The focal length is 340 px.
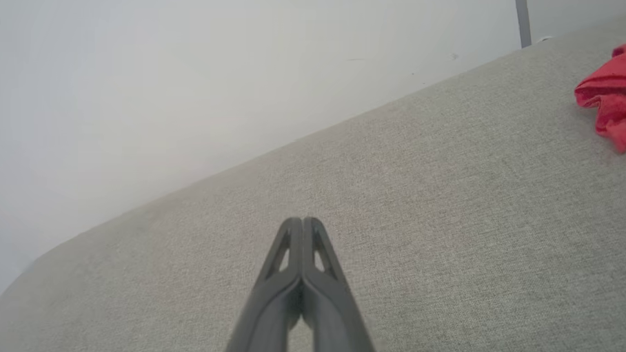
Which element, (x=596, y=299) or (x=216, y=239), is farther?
(x=216, y=239)

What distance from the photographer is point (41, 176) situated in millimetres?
672

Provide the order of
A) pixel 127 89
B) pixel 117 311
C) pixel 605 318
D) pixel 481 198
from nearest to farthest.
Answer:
1. pixel 605 318
2. pixel 481 198
3. pixel 117 311
4. pixel 127 89

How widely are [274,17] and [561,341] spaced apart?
0.532 metres

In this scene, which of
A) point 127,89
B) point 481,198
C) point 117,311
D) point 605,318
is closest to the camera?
point 605,318

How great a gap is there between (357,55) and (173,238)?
408 millimetres

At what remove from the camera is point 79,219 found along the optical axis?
2.352 ft

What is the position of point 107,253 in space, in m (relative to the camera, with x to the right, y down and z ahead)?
(-0.275, 0.104, 0.437)

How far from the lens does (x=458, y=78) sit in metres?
0.395

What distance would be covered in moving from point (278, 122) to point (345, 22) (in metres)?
0.209

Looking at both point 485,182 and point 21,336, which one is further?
point 21,336

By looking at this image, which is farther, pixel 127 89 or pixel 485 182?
pixel 127 89

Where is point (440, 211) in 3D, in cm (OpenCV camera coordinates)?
(8.9, 2.5, 24.3)

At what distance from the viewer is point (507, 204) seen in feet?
0.733

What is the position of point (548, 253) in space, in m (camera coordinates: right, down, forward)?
(0.129, 0.042, 0.190)

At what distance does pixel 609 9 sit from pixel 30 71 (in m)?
0.961

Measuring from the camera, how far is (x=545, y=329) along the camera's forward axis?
16.6 cm

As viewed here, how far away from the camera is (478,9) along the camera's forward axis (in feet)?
1.725

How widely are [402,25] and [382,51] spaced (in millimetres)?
49

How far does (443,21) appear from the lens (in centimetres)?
53.7

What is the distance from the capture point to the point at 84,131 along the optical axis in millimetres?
627

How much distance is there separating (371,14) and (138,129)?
46.8 centimetres

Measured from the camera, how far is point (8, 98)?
22.94 inches
